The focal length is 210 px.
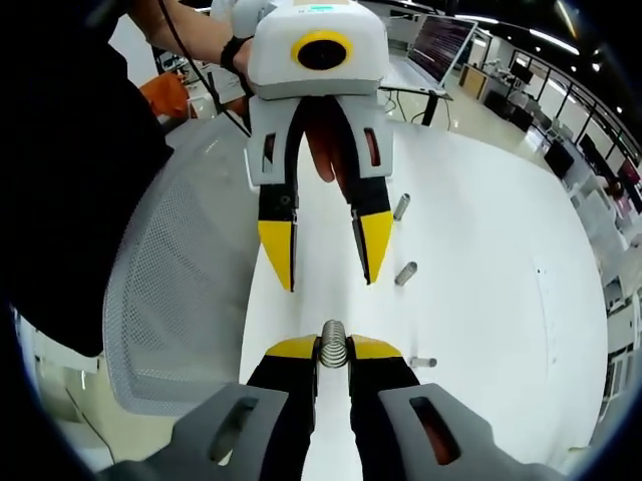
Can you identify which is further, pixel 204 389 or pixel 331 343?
pixel 204 389

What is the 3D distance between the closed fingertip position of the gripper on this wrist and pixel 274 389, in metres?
0.071

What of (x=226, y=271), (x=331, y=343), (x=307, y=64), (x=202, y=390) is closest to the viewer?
(x=307, y=64)

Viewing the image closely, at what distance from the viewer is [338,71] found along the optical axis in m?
0.083

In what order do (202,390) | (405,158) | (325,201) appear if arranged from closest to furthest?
(202,390) < (325,201) < (405,158)

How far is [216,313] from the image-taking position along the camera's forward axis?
29.8 centimetres

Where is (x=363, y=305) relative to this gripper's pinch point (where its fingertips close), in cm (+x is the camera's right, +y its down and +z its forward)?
(4.3, 2.0, 15.4)

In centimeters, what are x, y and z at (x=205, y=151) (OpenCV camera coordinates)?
(-18.8, -14.1, 26.0)

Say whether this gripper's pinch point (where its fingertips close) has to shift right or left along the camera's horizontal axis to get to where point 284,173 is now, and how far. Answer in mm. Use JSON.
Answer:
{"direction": "left", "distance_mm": 30}

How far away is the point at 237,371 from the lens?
263 millimetres

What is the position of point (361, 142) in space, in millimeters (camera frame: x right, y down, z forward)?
(20, -62, 118)

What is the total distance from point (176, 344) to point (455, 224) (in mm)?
493

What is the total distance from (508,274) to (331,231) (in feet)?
1.150

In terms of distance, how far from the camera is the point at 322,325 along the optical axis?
26.5cm

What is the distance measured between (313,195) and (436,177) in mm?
277

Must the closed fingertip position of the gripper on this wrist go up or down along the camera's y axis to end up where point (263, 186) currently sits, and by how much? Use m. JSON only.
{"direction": "up", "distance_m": 0.096}

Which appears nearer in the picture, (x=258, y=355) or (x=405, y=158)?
(x=258, y=355)

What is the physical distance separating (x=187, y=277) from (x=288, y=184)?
0.823 feet

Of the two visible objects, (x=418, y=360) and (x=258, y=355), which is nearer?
(x=418, y=360)

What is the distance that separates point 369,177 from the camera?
0.123 m

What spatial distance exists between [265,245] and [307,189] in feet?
0.908

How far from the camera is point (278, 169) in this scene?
0.117 meters

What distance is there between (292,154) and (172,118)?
1732mm

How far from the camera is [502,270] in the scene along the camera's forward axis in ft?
0.997

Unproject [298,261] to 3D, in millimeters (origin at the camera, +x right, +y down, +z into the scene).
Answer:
(-46, 24, 311)

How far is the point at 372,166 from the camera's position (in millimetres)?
121

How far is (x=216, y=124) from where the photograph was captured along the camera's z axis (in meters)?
0.260
